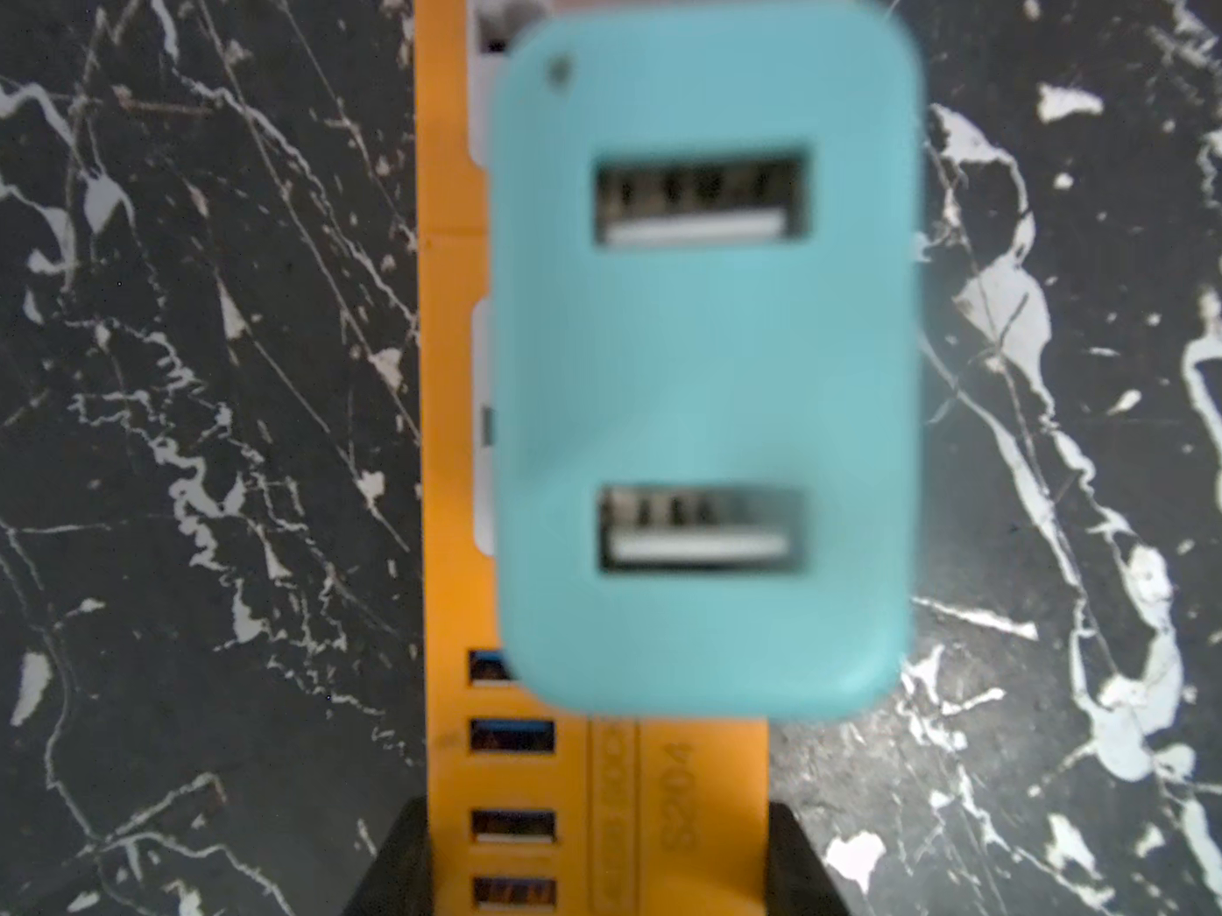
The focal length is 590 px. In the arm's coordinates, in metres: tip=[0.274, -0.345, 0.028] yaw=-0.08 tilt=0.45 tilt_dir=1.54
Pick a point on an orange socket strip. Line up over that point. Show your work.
Orange socket strip: pixel (596, 822)
Where the gripper would land: (605, 841)
Offset right in the image ≈ -0.001 m
Offset up in the image ≈ 0.012 m
Image right, in the arm's axes = (cos(yaw), sin(yaw)) = (cos(-0.08), sin(-0.08)) = (0.997, -0.080)
Image up, in the arm's axes = (-sin(yaw), cos(yaw)) = (0.080, 0.997)
Move = offset right · image right + offset up · image up = -0.001 · (0.997, -0.080) + 0.012 · (0.080, 0.997) = (0.000, 0.012) m
Target = tip + move = (0.274, -0.345) + (0.000, 0.012) = (0.274, -0.333) m
Length of the move = √(0.000² + 0.012²) = 0.012 m
Lined up before the move (within 0.02 m)? 0.012 < 0.02, so yes
